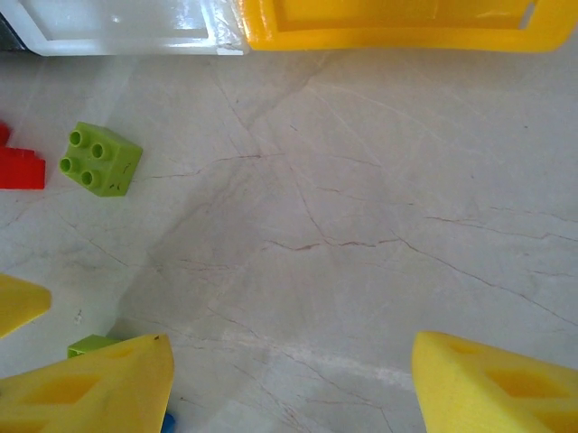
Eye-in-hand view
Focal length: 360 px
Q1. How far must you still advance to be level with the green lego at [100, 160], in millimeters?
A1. 111 mm

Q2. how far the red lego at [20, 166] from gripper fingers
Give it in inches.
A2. 8.3 in

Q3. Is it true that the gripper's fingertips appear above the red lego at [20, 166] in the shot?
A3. No

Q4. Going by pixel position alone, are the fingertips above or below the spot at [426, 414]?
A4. Above

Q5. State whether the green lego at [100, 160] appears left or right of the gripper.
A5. Left

